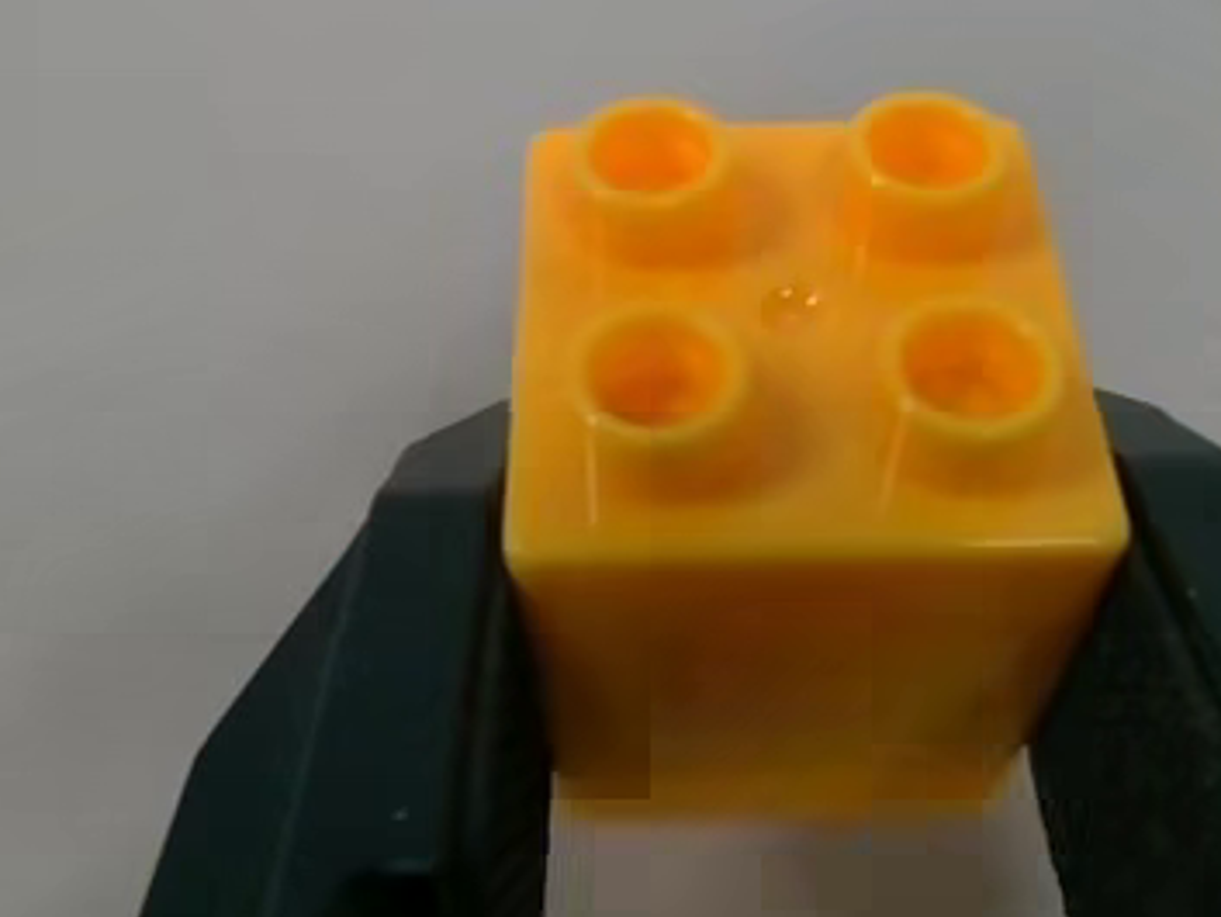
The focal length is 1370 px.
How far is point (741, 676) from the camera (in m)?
0.08
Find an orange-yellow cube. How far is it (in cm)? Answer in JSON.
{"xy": [814, 520], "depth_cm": 7.0}
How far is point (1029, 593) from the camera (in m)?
0.07
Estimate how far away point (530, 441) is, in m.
0.07
